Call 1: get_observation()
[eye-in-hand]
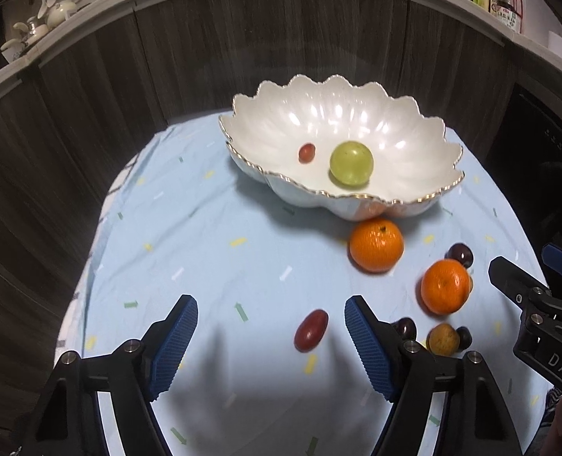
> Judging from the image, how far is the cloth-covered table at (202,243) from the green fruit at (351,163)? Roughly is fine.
17 centimetres
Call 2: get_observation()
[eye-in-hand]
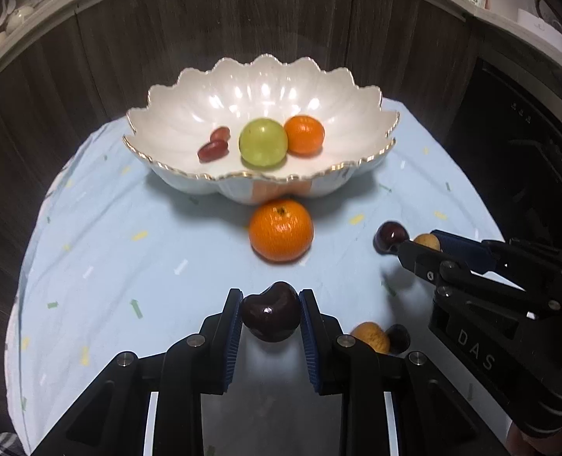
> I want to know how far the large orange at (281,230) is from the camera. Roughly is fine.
16 centimetres
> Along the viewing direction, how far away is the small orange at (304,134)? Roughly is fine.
23 centimetres
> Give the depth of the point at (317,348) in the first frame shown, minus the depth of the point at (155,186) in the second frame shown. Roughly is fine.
-6 centimetres
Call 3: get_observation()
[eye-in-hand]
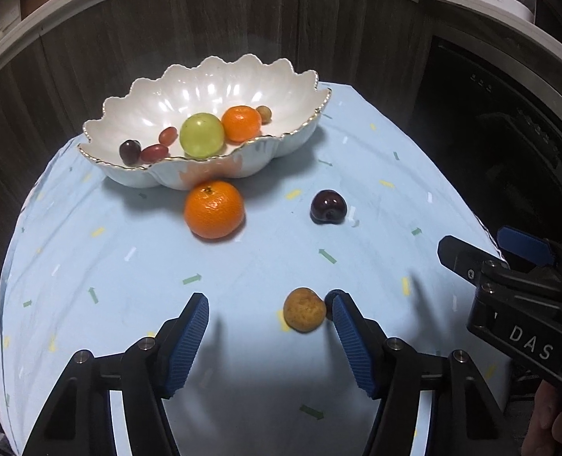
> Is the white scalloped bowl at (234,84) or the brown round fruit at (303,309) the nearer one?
the brown round fruit
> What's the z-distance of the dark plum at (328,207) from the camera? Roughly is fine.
19 centimetres
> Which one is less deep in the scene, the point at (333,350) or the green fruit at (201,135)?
the point at (333,350)
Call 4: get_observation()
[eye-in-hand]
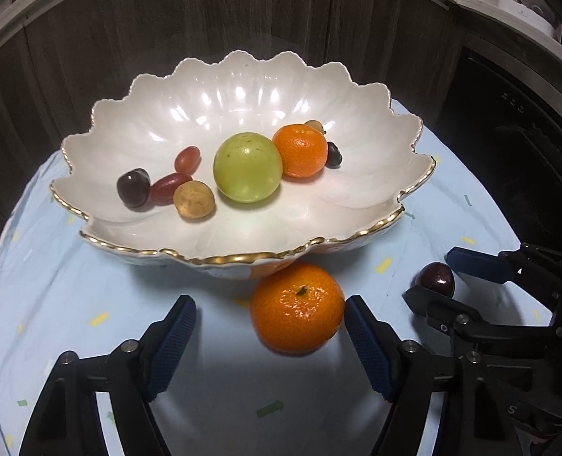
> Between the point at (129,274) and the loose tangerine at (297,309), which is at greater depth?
the point at (129,274)
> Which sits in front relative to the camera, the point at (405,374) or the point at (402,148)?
the point at (405,374)
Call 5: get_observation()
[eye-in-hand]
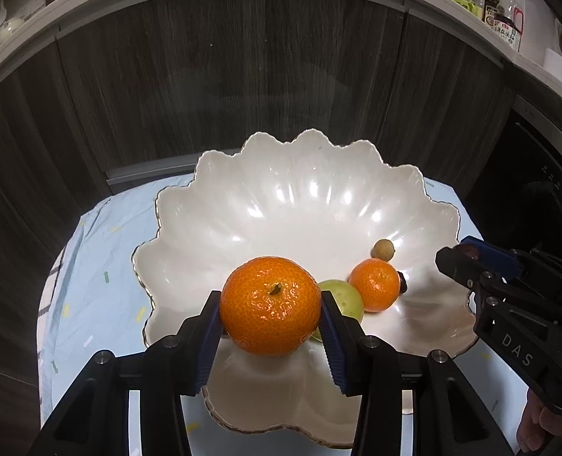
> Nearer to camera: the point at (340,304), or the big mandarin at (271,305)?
the big mandarin at (271,305)
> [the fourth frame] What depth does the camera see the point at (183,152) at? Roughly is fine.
18 centimetres
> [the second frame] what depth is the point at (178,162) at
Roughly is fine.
23 centimetres
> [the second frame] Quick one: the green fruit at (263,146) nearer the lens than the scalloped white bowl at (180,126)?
yes
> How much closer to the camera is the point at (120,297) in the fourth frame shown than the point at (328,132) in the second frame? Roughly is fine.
16 centimetres
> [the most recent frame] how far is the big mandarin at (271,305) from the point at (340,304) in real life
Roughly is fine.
8 centimetres
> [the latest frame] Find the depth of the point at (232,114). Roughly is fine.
38 centimetres
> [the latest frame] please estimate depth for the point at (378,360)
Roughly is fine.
7 centimetres
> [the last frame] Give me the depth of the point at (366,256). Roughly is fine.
24 centimetres
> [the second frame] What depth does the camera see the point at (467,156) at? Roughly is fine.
55 centimetres
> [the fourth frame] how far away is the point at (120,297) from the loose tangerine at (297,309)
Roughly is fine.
11 centimetres
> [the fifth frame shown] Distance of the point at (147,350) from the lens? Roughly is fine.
7 centimetres
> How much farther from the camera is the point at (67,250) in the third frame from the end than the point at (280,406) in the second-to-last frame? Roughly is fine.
7 centimetres
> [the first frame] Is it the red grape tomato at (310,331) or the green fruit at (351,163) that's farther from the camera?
the green fruit
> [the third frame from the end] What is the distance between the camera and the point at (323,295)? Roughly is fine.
16 centimetres
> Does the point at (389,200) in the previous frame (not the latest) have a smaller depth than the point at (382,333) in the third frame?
no
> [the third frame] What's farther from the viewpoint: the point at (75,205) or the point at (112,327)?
the point at (75,205)
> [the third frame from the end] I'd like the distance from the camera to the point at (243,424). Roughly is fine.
11 centimetres
